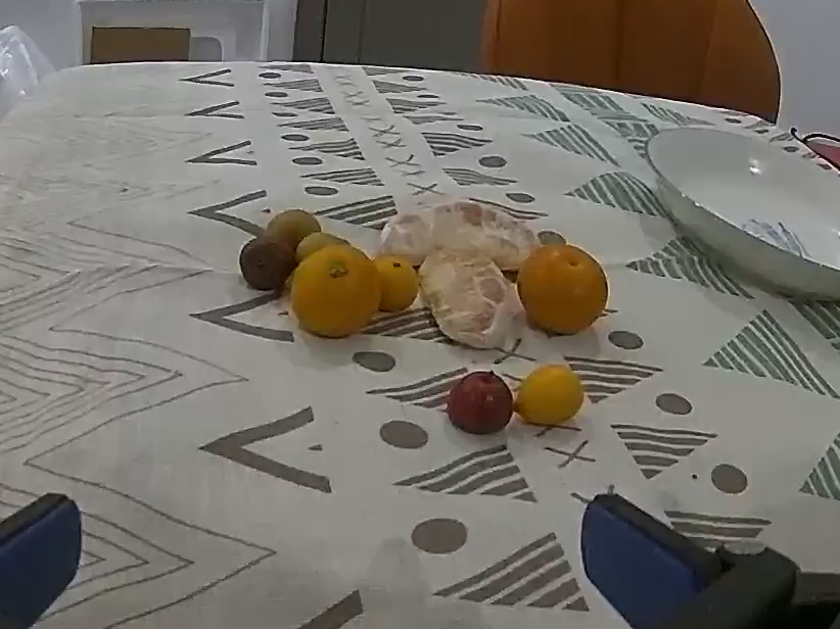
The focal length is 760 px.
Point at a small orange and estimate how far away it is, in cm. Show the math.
Location: (561, 281)
Endpoints: (562, 244), (562, 333)
Size in the image = 333 - 244 = 89 px
Actual size: about 4.1 cm
Depth = focal length * actual size / size in the image = 760 * 4.1 / 89 = 35.0 cm
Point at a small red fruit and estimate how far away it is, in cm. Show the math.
Location: (482, 401)
Endpoints: (447, 402), (512, 402)
Size in the image = 512 - 447 = 65 px
Actual size: about 2.5 cm
Depth = focal length * actual size / size in the image = 760 * 2.5 / 65 = 29.2 cm
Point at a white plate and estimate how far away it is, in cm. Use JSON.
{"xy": [783, 216], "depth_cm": 48.2}
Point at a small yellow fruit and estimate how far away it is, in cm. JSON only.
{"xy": [550, 396], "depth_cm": 28.7}
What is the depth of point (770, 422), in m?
0.302
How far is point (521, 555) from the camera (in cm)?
23.7
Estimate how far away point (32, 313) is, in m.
0.320
